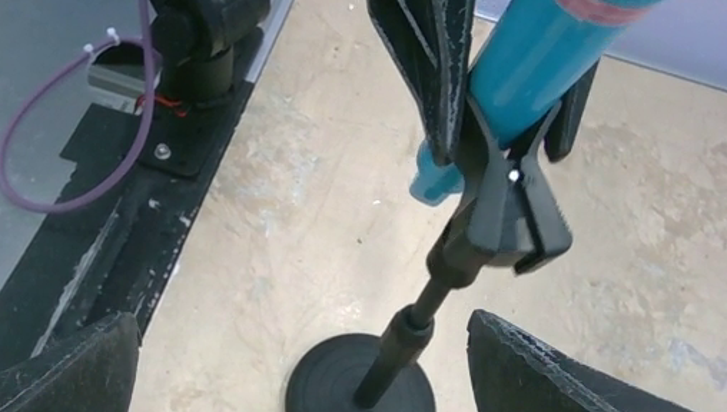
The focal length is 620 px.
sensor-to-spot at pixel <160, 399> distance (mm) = 423
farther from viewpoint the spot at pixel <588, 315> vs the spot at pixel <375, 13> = spot at pixel <588, 315>
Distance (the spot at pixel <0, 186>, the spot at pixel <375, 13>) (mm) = 374
